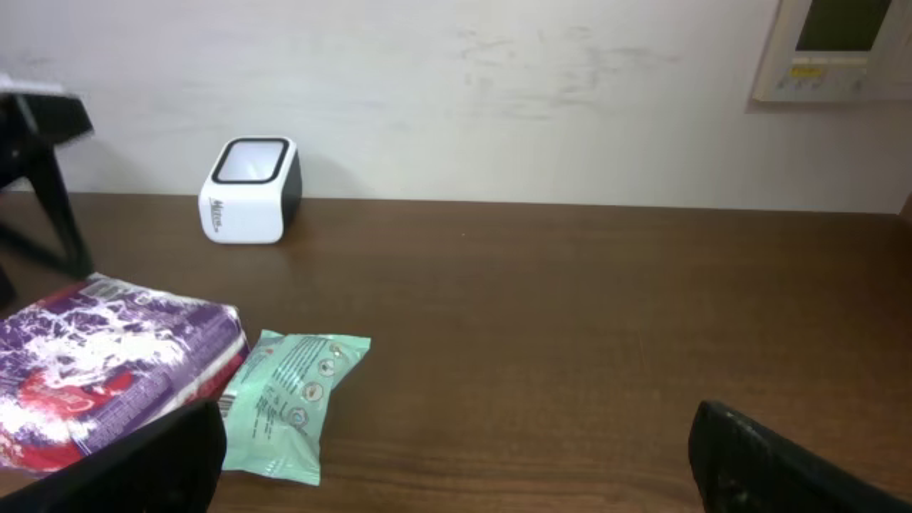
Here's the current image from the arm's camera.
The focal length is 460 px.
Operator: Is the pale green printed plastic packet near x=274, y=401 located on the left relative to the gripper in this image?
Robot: yes
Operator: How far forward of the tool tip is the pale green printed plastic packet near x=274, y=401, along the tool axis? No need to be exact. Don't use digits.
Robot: thirteen centimetres
